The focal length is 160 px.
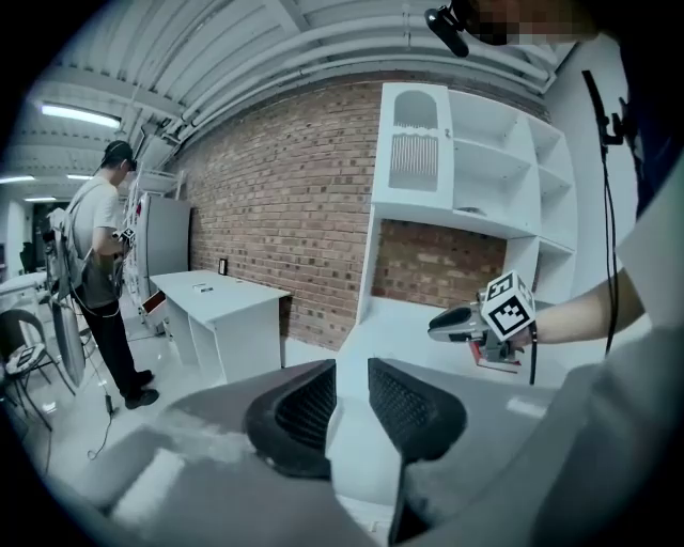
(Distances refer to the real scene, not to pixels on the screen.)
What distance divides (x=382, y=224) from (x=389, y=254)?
173 millimetres

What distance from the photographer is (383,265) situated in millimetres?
901

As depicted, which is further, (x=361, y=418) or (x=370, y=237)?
(x=370, y=237)

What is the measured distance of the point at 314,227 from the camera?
0.987 m

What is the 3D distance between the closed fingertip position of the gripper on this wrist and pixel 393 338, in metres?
0.552

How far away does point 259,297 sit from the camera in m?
0.896

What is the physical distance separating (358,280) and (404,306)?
0.302 metres

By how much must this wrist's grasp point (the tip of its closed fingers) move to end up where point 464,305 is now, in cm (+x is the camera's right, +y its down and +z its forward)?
(24.0, 0.6, 18.1)

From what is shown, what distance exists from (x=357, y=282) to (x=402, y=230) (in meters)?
0.395

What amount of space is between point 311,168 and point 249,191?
58.1 centimetres

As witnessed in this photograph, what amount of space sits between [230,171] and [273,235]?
2.889ft

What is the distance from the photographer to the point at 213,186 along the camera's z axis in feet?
4.128

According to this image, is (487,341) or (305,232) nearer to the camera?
(487,341)

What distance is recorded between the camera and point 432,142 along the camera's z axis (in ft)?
1.553

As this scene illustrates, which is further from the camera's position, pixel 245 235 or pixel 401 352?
pixel 245 235

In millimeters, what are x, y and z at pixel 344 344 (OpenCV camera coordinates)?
(-2, 231, 524)

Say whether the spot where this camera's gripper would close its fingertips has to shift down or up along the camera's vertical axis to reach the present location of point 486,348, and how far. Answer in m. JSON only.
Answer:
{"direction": "down", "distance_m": 0.080}

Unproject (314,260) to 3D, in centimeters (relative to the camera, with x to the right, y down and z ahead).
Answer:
(-19.5, -10.4, 101.8)

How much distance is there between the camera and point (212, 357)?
81.4cm

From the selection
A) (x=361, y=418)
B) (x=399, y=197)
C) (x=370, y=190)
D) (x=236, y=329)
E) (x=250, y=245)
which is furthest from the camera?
(x=250, y=245)

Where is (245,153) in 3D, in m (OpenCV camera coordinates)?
(-0.885, -1.091, 1.093)

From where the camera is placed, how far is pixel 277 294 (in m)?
1.005

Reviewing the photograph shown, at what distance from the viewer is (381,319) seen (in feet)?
2.496

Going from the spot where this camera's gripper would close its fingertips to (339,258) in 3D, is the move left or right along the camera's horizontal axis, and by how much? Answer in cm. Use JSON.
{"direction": "left", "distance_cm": 4.4}

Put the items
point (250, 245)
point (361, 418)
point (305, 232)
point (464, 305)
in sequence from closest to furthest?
point (464, 305), point (361, 418), point (305, 232), point (250, 245)

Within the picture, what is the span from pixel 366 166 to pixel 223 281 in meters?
1.308

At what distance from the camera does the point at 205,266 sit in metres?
1.405
